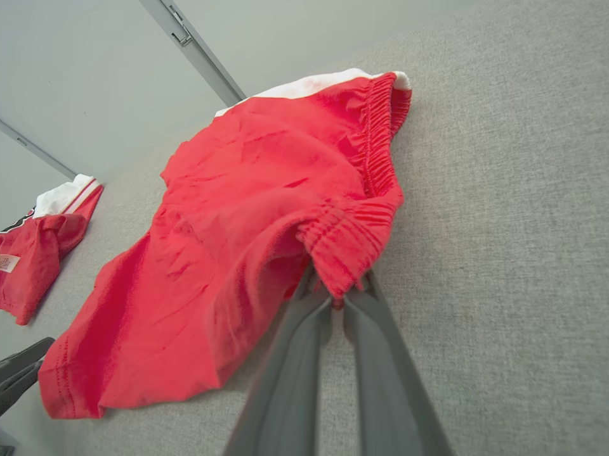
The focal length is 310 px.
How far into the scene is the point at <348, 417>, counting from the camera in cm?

12.5 centimetres

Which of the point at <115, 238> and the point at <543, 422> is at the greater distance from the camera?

the point at <115, 238>

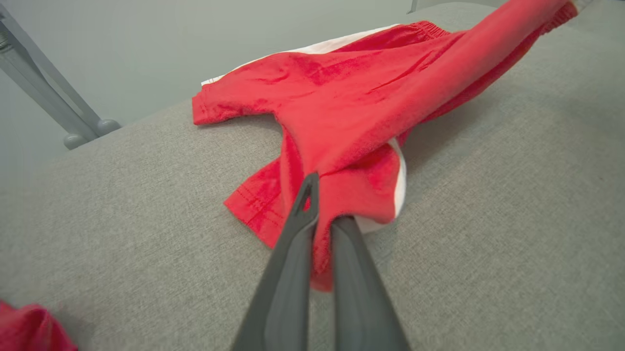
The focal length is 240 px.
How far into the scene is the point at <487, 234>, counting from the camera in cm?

14.2 centimetres

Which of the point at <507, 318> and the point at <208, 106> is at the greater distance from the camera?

the point at <208, 106>

